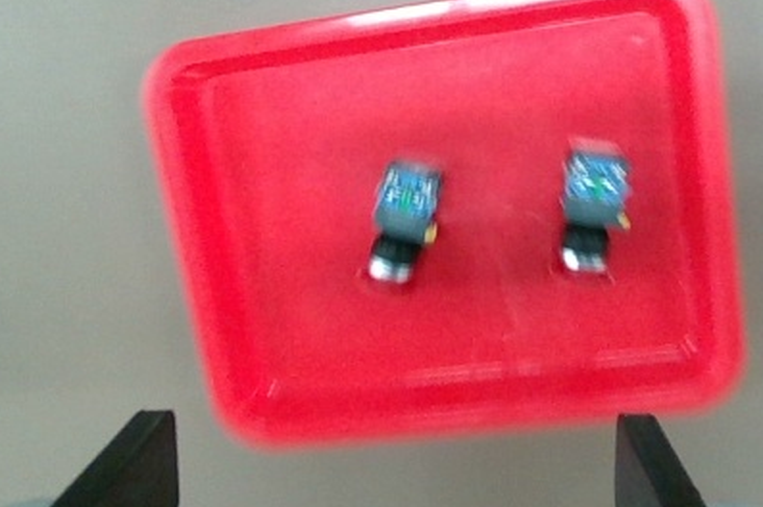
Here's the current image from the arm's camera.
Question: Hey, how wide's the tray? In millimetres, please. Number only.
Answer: 330

